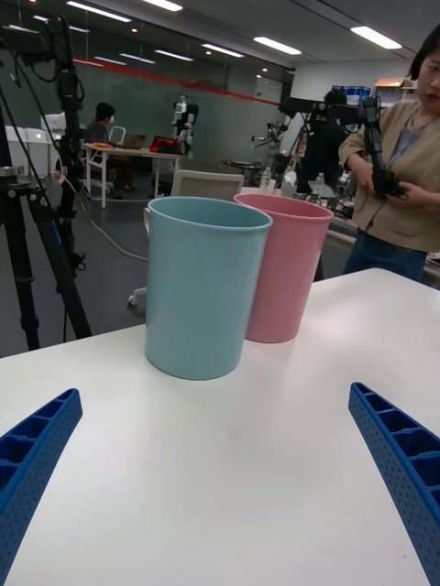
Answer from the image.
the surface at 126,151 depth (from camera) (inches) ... 154
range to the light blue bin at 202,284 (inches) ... 16
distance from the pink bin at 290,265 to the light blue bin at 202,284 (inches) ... 6
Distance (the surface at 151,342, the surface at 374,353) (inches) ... 15
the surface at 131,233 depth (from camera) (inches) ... 142
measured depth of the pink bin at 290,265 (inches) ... 20
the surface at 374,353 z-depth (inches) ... 24
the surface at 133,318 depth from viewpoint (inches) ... 86
